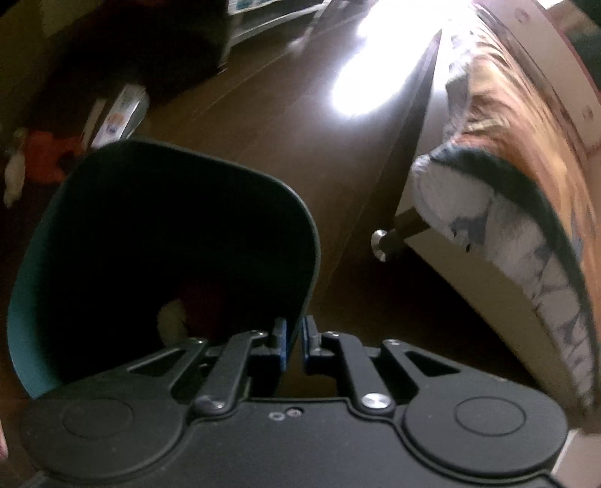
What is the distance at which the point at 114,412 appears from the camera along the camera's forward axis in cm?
4.5

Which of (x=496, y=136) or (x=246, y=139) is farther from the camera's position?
(x=246, y=139)

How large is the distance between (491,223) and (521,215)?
4.5 centimetres

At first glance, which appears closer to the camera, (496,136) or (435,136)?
(496,136)

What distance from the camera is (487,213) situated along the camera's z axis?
0.292m

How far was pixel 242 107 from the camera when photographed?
1.838ft

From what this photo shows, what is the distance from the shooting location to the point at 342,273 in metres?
0.543

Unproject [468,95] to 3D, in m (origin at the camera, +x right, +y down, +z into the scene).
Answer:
(0.324, -0.295, 0.388)

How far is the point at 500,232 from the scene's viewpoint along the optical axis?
28.0cm

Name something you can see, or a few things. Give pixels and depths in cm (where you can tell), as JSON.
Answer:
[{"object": "carton", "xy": [120, 113], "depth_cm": 39.8}, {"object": "short metal-tipped leg", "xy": [387, 240], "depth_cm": 55.8}, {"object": "teal bin", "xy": [38, 300]}, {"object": "pale scrap", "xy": [171, 319]}]

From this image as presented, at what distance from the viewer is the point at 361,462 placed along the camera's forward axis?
3.9 cm

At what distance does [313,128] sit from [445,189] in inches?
15.93

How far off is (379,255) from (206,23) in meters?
0.655

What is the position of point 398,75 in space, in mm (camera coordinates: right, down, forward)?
(397, -683, 864)

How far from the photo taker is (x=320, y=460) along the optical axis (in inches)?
1.58

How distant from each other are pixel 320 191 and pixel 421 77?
2.885 feet

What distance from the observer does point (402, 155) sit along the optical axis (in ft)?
2.314

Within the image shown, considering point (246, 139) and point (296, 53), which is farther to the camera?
point (296, 53)
